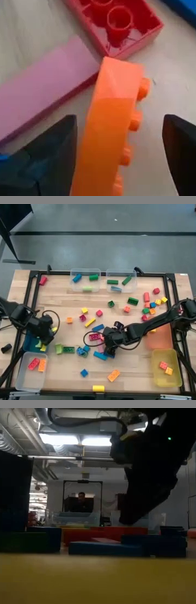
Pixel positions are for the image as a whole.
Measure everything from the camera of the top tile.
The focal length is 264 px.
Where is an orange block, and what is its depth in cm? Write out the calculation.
Position in the image: (110, 133)
Edges: (85, 128), (127, 139)
Span in pixels = √((127 − 85)² + (139 − 128)²) = 43 px
Actual span ≈ 1.9 cm
Distance from the camera = focal length × actual span / span in pixels = 264 × 1.9 / 43 = 11.7 cm
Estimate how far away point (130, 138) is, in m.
0.143
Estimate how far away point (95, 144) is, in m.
0.112
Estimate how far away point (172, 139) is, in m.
0.102
